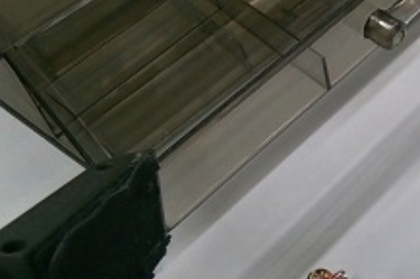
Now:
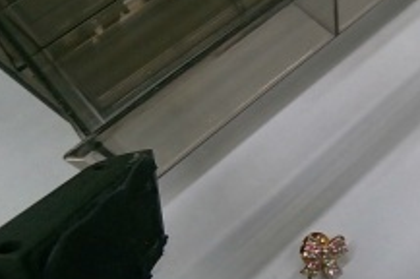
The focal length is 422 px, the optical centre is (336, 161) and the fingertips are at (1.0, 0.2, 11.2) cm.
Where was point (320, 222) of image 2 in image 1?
[324, 259]
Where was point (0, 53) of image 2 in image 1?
[42, 123]
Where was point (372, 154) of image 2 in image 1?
[370, 193]
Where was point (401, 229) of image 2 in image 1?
[400, 262]
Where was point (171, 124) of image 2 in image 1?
[189, 175]
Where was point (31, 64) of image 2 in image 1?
[66, 132]
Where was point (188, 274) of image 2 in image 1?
out of view
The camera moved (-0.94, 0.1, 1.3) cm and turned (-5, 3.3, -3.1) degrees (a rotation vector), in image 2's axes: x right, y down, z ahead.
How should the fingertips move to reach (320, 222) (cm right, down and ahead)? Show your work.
In image 1: (324, 259)
Lens distortion: small
Without the rotation = (324, 259) rotated by (5, -3.3, 3.1) degrees = (296, 220)
Shift in x = 296 - 320 = -24 px
Pixels from centre = 296 - 336 = -40 px
Depth = (focal length * move right - pixels from centre * move ahead) / shift = (422 * (-0.94) - (-40) * 1.3) / (-24) = (-396.68 - (-52)) / (-24) = -344.68 / (-24) = 14.4 cm
Right of the camera = (x - centre x) * depth / focal length = (320 - 336) * 14.4 / 422 = -0.5 cm
Down from the camera = (y - centre y) * depth / focal length = (222 - 161) * 14.4 / 422 = 2.1 cm
Offset = (right, down, depth) - fingertips = (-0.5, 2.1, 14.4) - (1.0, 0.2, 11.2) = (-1.5, 1.9, 3.2) cm
Between the fingers? no
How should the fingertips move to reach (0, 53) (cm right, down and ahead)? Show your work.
In image 1: (42, 123)
Lens distortion: small, but the parallax is too slight for a reliable depth
Depth by eye: about 12.3 cm
Right of the camera = (x - centre x) * depth / focal length = (0 - 336) * 12.3 / 422 = -9.8 cm
Down from the camera = (y - centre y) * depth / focal length = (53 - 161) * 12.3 / 422 = -3.1 cm
Offset = (right, down, depth) - fingertips = (-9.8, -3.1, 12.3) - (1.0, 0.2, 11.2) = (-10.8, -3.3, 1.1) cm
Between the fingers? no
